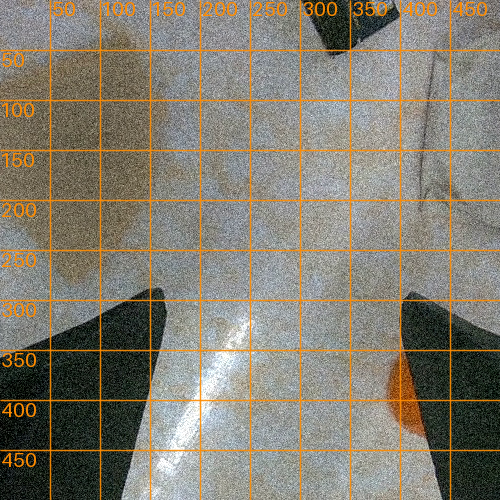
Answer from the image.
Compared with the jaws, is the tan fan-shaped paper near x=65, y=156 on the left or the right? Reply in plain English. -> Left for the tan fan-shaped paper near x=65, y=156.
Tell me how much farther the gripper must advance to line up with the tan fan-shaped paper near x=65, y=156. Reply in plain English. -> Looks like 0.119m.
